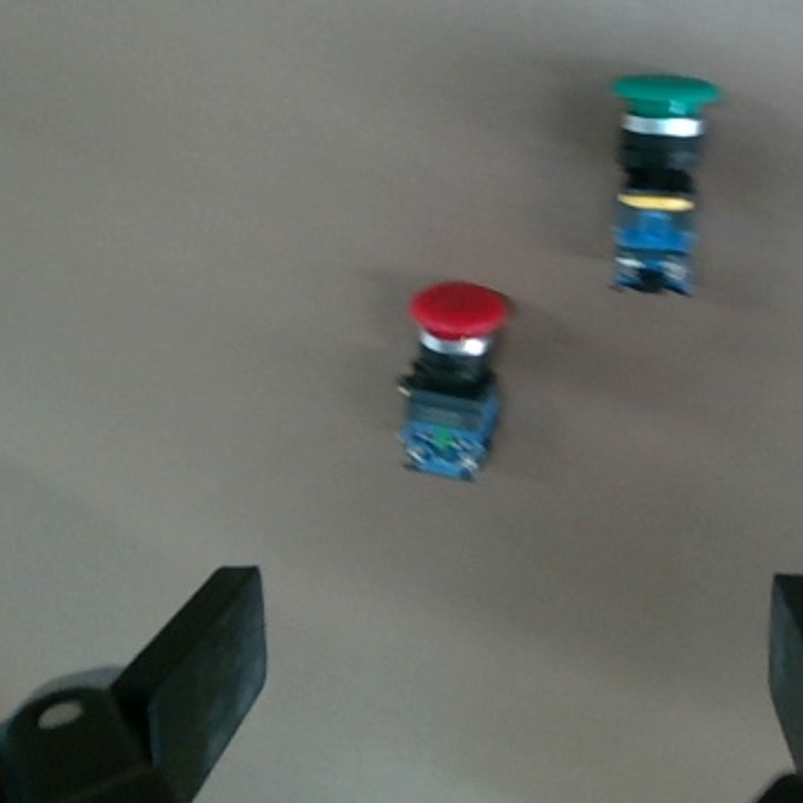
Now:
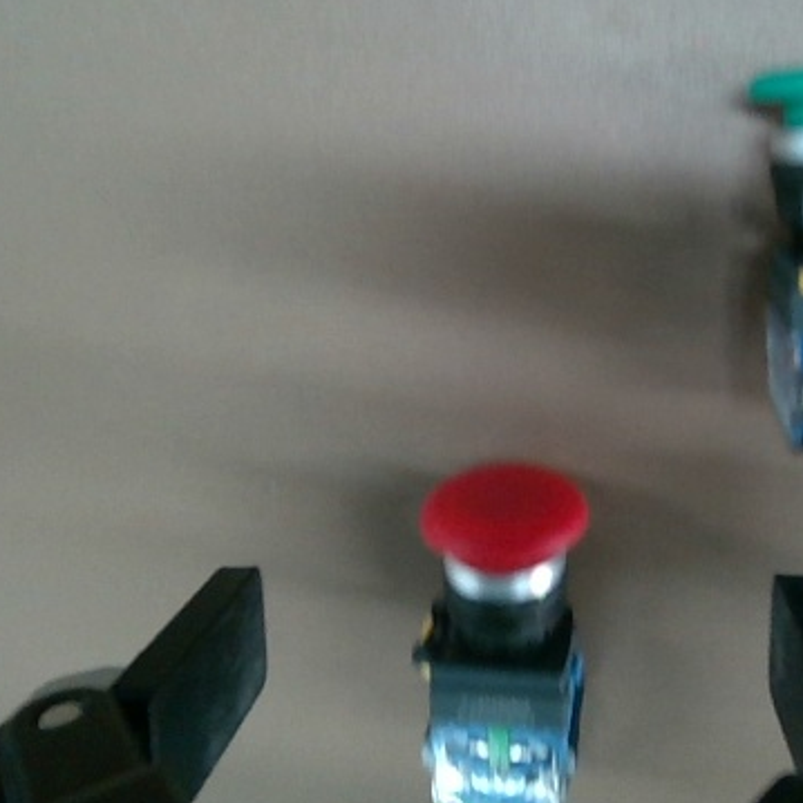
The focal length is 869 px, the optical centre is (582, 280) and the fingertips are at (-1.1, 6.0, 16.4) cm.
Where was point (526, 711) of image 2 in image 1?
[460, 421]
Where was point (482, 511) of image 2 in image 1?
[443, 305]
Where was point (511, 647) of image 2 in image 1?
[454, 382]
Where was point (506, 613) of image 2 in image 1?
[453, 363]
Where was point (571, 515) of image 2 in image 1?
[494, 313]
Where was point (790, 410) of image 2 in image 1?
[613, 266]
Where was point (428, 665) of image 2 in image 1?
[406, 388]
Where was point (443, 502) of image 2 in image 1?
[422, 299]
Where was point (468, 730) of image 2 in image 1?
[426, 427]
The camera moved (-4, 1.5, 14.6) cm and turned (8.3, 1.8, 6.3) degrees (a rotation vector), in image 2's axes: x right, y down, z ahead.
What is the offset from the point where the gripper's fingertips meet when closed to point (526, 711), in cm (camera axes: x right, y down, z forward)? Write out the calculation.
In image 1: (460, 421)
Lens distortion: small
With the camera's turn undone = (460, 421) rotated by (-8.3, -1.8, -6.3) degrees = (451, 570)
Disparity in y = 570 − 711 = -141 px
Pixels from centre = 570 − 280 = 290 px
Depth = (focal length × move down − pixels from centre × move ahead) / disparity = (869 × 1.5 − 290 × 14.6) / (-141) = (1303.5 − 4234) / (-141) = -2930.5 / (-141) = 20.8 cm
Right of the camera = (x − centre x) × depth / focal length = (526 − 582) × 20.8 / 869 = -1.3 cm
Down from the camera = (y − centre y) × depth / focal length = (711 − 280) × 20.8 / 869 = 10.3 cm
Offset = (right, down, depth) − fingertips = (-1.3, 10.3, 20.8) − (-1.1, 6.0, 16.4) = (-0.2, 4.3, 4.4) cm
Between the fingers? no
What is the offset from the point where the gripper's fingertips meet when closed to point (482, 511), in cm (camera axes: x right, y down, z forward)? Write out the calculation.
In image 1: (443, 305)
Lens distortion: small
With the camera's turn undone = (443, 305) rotated by (-8.3, -1.8, -6.3) degrees = (423, 450)
Disparity in y = 450 − 511 = -61 px
Pixels from centre = 450 − 280 = 170 px
Depth = (focal length × move down − pixels from centre × move ahead) / disparity = (869 × 1.5 − 170 × 14.6) / (-61) = (1303.5 − 2482) / (-61) = -1178.5 / (-61) = 19.3 cm
Right of the camera = (x − centre x) × depth / focal length = (482 − 582) × 19.3 / 869 = -2.2 cm
Down from the camera = (y − centre y) × depth / focal length = (511 − 280) × 19.3 / 869 = 5.1 cm
Offset = (right, down, depth) − fingertips = (-2.2, 5.1, 19.3) − (-1.1, 6.0, 16.4) = (-1.1, -0.9, 2.9) cm
Between the fingers? no
